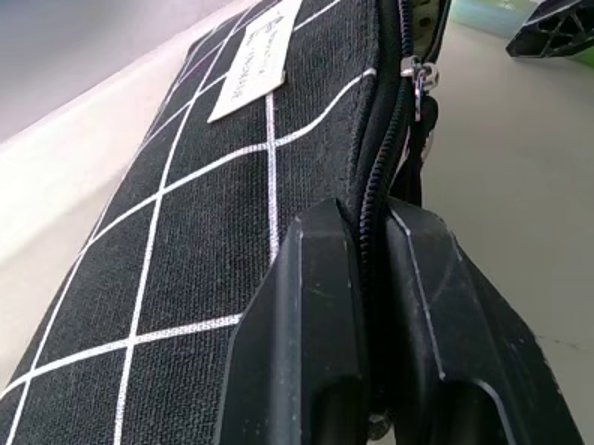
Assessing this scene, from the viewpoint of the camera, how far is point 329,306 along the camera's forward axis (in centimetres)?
6.7

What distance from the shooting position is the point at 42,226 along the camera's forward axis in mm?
220

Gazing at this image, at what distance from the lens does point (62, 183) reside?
238mm

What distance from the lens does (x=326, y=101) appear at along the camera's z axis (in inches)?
5.19

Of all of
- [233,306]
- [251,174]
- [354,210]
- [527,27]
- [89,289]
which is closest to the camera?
[354,210]

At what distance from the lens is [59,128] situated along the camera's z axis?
0.26m

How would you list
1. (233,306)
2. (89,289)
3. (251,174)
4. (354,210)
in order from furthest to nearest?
(89,289) > (251,174) > (233,306) > (354,210)

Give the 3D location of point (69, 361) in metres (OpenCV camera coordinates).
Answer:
(-0.055, 0.034, 0.147)

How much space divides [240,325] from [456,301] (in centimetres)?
2.5

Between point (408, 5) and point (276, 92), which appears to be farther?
point (276, 92)

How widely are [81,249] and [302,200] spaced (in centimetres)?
10.9

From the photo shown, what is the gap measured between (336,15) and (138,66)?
0.18 meters

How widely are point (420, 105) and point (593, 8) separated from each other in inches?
7.14

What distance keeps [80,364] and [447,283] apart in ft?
0.34

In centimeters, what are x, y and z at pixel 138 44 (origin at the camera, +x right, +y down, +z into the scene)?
(-8.5, -9.7, 31.7)

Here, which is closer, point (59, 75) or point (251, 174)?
point (251, 174)

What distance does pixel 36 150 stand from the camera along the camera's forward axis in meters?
0.25

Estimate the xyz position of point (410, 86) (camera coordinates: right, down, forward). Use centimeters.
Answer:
(2.2, -2.7, 11.3)

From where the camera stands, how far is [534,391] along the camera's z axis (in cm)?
6.2

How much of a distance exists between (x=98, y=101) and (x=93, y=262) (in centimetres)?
13.3

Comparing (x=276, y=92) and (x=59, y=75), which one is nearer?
(x=276, y=92)

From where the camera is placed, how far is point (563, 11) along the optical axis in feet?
0.84

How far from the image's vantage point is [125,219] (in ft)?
0.57
